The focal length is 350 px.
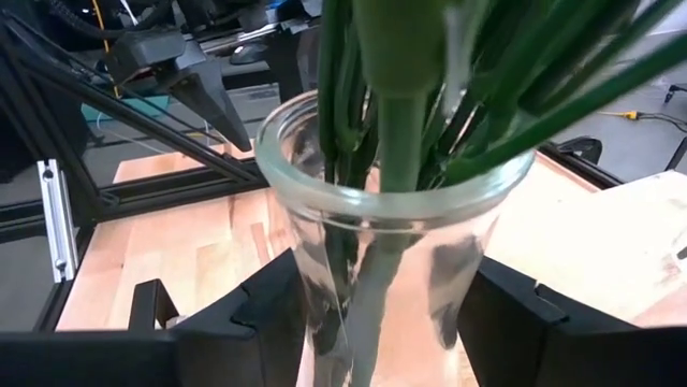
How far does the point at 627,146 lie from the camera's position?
2.252 meters

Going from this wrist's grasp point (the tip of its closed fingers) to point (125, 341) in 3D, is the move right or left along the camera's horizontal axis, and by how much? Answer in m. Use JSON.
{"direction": "left", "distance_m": 0.033}

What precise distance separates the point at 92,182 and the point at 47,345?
0.547m

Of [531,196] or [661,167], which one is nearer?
[531,196]

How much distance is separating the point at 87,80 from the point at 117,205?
7.10 inches

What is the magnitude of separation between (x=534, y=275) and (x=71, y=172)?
0.536 meters

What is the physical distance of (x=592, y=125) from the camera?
8.324 feet

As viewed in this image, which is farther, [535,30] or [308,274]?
[308,274]

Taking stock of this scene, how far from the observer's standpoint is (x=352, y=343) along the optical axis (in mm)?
78

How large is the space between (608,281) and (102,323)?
45.4 centimetres

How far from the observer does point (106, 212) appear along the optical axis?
49.2 centimetres

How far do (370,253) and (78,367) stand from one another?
0.042 m

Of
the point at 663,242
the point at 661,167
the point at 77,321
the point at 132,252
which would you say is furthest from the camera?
the point at 661,167

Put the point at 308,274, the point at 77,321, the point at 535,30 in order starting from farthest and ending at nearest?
the point at 77,321, the point at 308,274, the point at 535,30

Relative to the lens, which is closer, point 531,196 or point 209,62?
point 209,62

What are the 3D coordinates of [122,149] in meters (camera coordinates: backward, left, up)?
(-2.458, 1.624, 0.308)

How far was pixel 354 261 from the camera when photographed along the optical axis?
0.065 m

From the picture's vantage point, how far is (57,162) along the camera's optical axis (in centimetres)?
43.3

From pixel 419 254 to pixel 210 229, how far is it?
1.534ft

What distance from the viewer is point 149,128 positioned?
0.454 metres

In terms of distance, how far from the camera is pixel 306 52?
0.305 m

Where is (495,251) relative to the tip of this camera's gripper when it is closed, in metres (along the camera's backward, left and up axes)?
(-0.134, -0.091, -0.022)

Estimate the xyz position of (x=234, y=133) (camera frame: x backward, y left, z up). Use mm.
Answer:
(-267, 89, 46)

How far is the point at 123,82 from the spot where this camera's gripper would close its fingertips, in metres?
0.201

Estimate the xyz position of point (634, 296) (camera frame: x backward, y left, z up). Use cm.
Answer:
(-20.2, -16.7, -6.0)

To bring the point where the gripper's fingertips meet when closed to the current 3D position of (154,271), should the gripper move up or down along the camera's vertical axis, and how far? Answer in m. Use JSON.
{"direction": "down", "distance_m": 0.077}

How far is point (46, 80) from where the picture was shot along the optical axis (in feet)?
1.273
